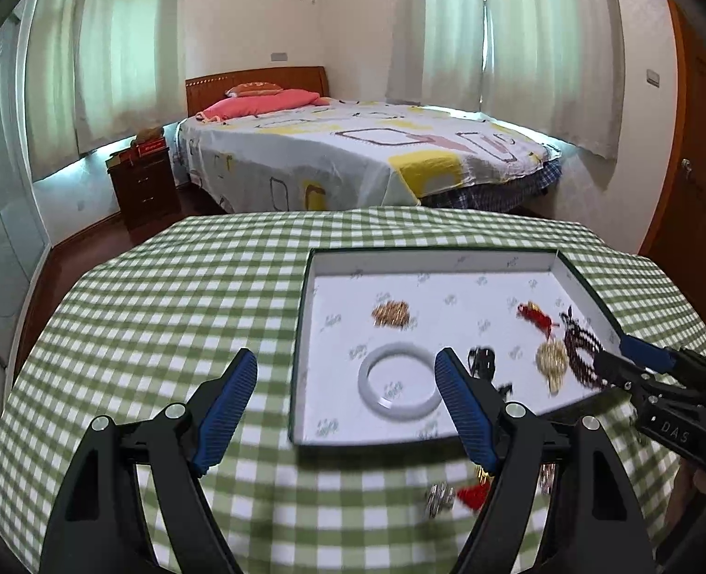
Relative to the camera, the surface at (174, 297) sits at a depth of 0.29 meters.
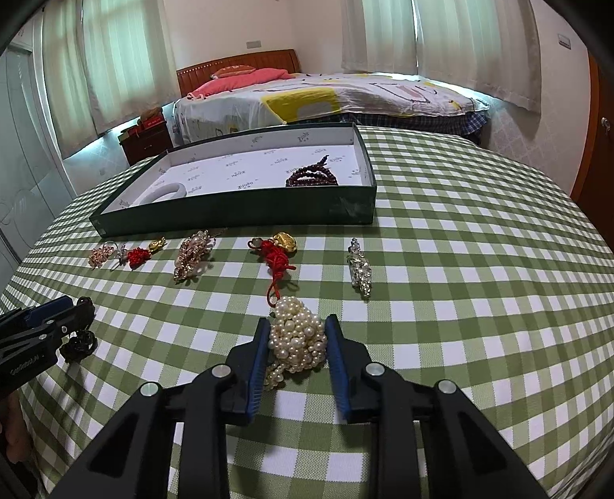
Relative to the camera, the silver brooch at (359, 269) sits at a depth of 0.15 meters.
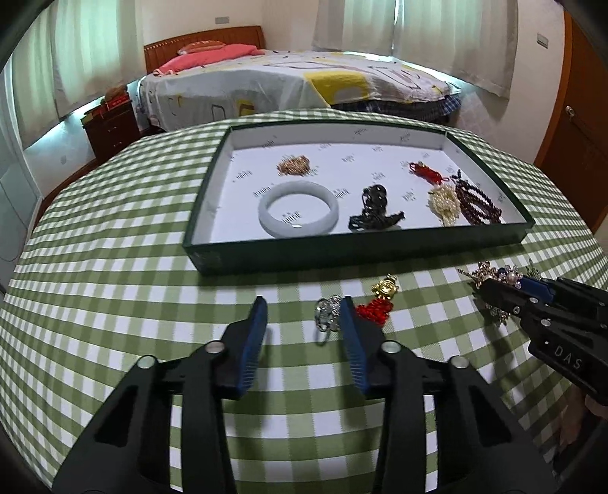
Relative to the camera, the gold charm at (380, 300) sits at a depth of 0.14 meters.
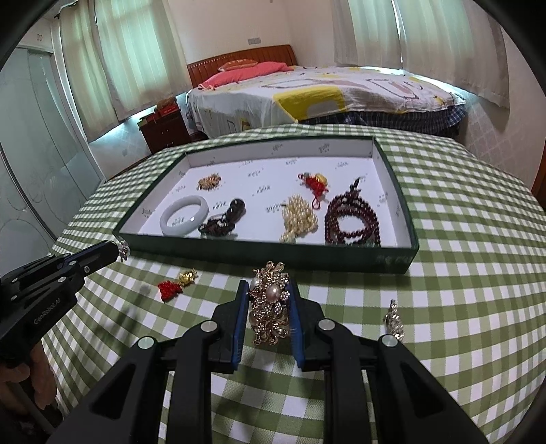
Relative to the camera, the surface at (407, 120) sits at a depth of 0.63 meters.
